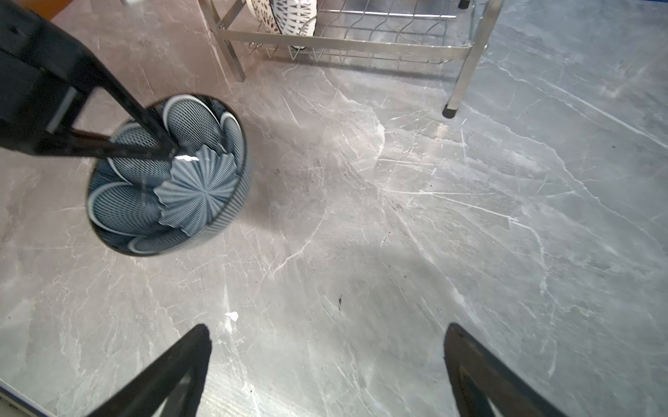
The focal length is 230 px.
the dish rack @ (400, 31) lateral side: Right
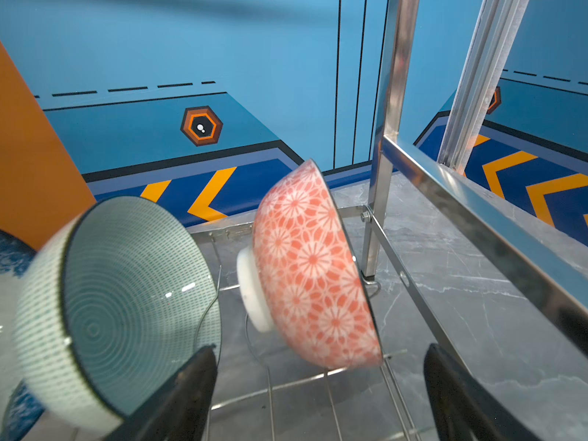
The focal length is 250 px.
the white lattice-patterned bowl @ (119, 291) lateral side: Left
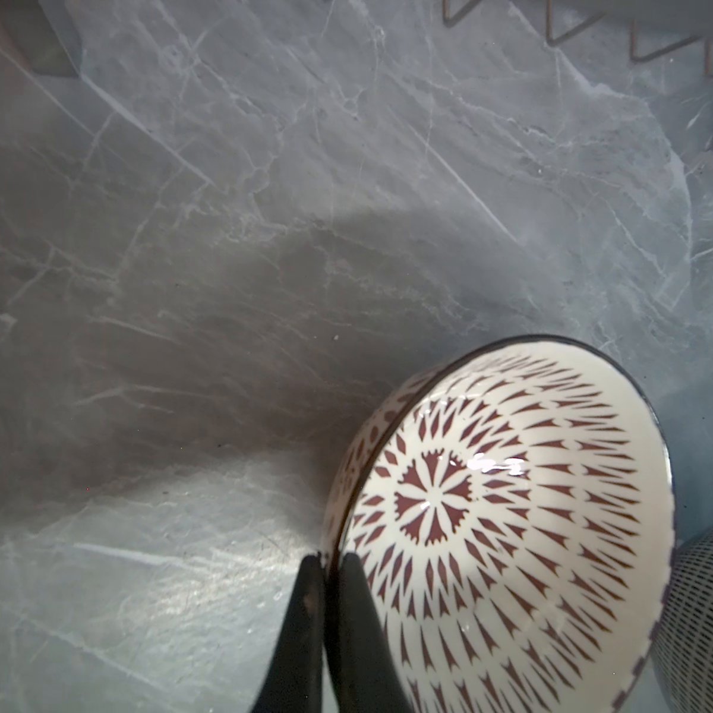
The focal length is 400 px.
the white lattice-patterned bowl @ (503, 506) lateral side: Right
